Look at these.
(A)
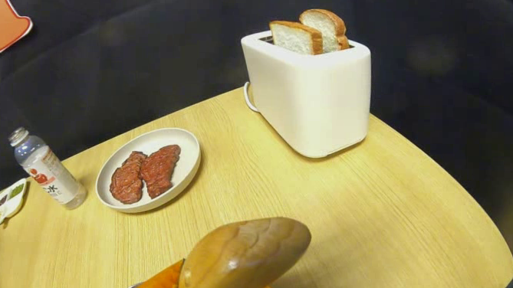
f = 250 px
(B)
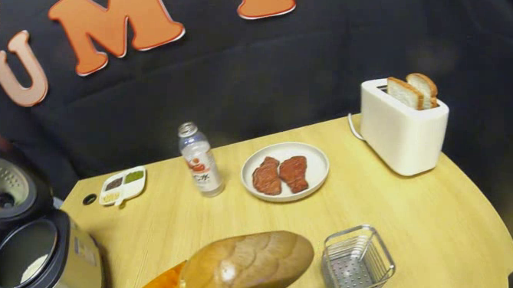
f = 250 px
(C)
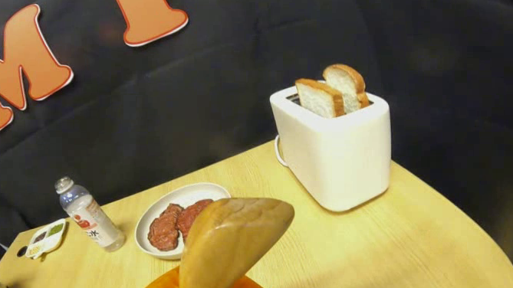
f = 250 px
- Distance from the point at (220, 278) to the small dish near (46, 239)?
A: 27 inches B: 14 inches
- A: 27 inches
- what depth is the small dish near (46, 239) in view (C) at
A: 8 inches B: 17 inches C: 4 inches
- B: 17 inches
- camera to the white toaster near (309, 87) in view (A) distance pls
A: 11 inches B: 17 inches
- A: 11 inches
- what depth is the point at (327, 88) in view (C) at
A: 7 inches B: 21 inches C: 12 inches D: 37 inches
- C: 12 inches
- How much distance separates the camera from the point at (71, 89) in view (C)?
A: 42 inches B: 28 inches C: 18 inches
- C: 18 inches
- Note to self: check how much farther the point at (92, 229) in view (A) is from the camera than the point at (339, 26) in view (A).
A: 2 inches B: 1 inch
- A: 2 inches
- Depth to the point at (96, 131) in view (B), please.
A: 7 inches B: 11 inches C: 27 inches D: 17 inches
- C: 27 inches
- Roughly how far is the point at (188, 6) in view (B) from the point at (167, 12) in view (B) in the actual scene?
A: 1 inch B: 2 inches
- B: 2 inches
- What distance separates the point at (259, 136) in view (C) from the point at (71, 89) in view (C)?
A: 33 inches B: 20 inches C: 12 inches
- B: 20 inches
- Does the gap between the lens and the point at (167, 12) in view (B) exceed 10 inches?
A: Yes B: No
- A: Yes
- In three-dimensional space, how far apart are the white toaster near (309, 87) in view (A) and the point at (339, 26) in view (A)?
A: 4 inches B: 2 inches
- A: 4 inches
